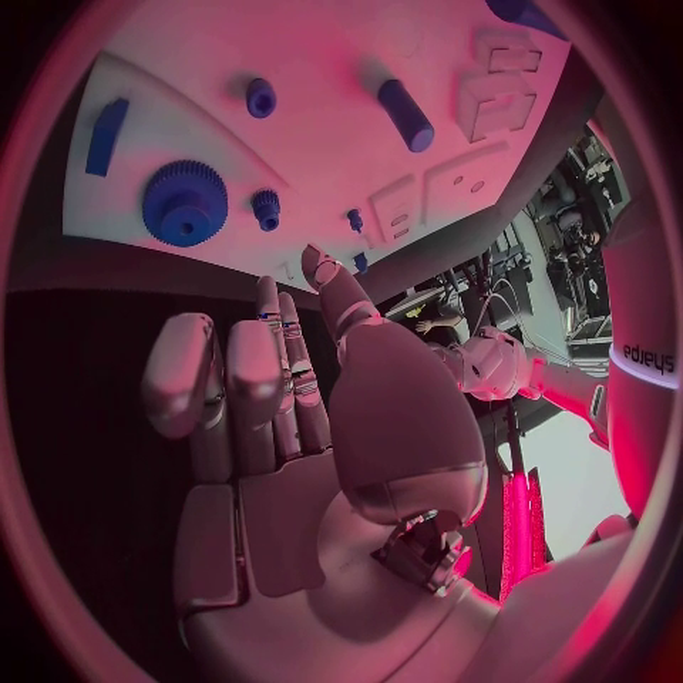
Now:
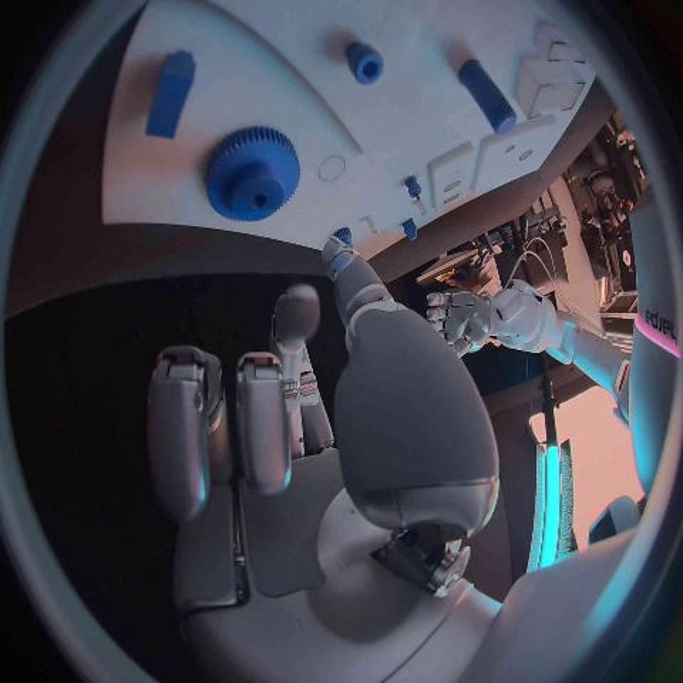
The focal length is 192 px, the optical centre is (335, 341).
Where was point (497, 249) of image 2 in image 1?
[463, 287]
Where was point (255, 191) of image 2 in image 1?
[181, 219]
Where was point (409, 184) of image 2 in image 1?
[350, 217]
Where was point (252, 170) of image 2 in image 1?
[179, 200]
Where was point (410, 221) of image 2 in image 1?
[361, 255]
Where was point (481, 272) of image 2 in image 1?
[447, 308]
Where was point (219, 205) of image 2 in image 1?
[154, 230]
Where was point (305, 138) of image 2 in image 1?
[231, 171]
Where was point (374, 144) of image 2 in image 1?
[299, 175]
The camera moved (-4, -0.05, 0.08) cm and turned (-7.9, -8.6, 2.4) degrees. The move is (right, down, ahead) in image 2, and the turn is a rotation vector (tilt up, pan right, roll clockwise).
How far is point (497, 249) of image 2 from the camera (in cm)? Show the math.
In image 1: (463, 287)
Lens distortion: too large to triangulate
Depth by eye ~ 99.4 cm
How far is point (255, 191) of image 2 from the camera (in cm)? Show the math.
In image 1: (181, 219)
Lens distortion: too large to triangulate
Depth by eye ~ 9.3 cm
